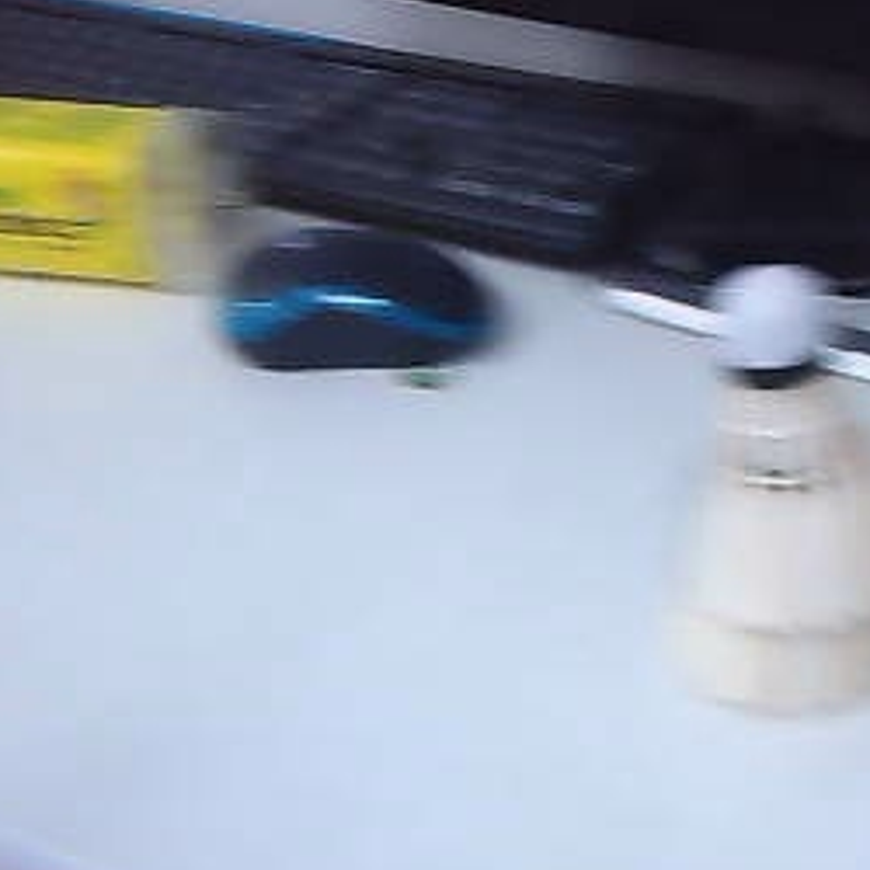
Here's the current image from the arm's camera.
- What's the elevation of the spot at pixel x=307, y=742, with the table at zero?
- roughly 0.000 meters
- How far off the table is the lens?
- roughly 0.280 meters
